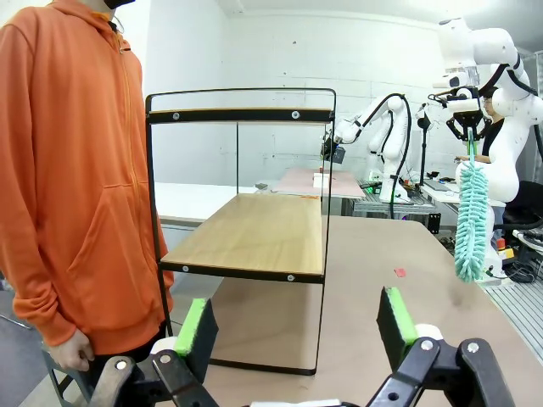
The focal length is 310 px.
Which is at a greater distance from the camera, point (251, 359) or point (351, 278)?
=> point (351, 278)
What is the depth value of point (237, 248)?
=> 40.4 cm
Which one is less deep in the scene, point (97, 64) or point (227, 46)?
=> point (97, 64)
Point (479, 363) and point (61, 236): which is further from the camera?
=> point (61, 236)
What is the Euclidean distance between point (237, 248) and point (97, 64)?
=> 42.0 cm
